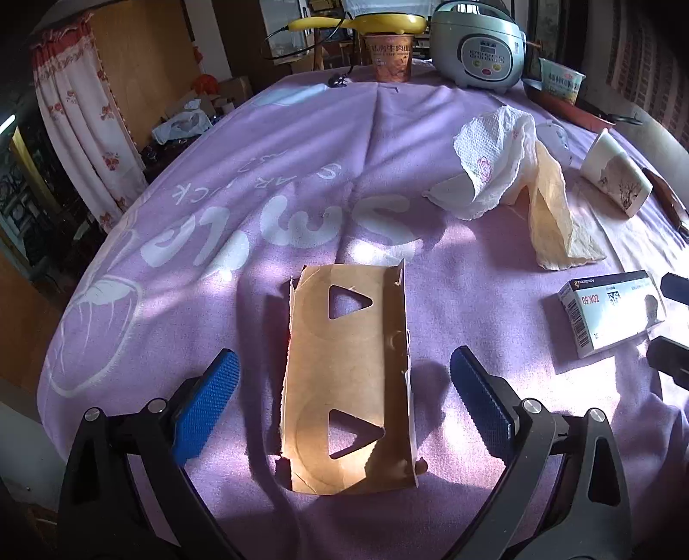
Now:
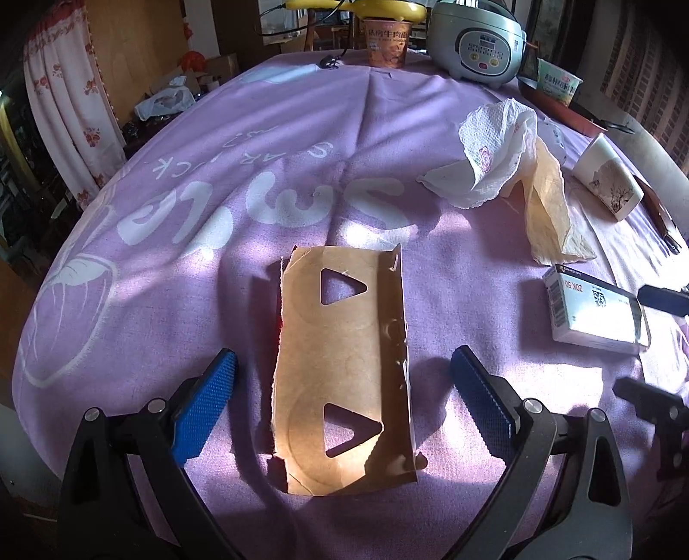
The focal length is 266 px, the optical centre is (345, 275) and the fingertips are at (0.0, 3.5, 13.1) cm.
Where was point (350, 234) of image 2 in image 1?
[357, 252]
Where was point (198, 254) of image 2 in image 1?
[217, 275]
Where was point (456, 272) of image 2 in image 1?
[460, 283]
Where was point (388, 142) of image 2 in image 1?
[394, 159]
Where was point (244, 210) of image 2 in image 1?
[259, 232]
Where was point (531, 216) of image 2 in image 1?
[537, 222]
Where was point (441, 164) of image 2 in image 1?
[445, 177]
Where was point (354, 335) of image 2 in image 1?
[359, 346]
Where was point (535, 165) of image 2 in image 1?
[537, 169]
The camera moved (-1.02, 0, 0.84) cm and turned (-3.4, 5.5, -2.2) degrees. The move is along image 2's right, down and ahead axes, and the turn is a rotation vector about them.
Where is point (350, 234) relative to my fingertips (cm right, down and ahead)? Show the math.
Match in image 1: (357, 252)
Lens distortion: small
Corrected for the turn = (357, 252) rotated by (3.4, -5.5, 2.2) degrees = (333, 236)
Shift in x = 333 - 350 = -17 px
Pixels from centre = 333 - 345 = -12 px
Depth = (focal length * move right - pixels from centre * move ahead) / shift = (266 * (-1.02) - (-12) * 0.84) / (-17) = (-271.32 - (-10.08)) / (-17) = -261.24 / (-17) = 15.4 cm
Right of the camera = (x - centre x) * depth / focal length = (350 - 345) * 15.4 / 266 = 0.3 cm
Down from the camera = (y - centre y) * depth / focal length = (234 - 275) * 15.4 / 266 = -2.4 cm
Offset = (right, down, depth) - fingertips = (0.3, -2.4, 15.4) - (0.0, 3.5, 13.1) = (0.3, -5.9, 2.3) cm
Is that point where the fingertips would close? no
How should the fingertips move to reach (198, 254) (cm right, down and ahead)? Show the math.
Match in image 1: (217, 275)
Lens distortion: too large to triangulate
Depth ~ 14.4 cm
Right of the camera ~ -9.0 cm
Down from the camera ~ -1.3 cm
Offset = (right, down, depth) - fingertips = (-9.0, -1.3, 14.4) - (0.0, 3.5, 13.1) = (-9.0, -4.8, 1.3) cm
Is that point where the fingertips would close? no
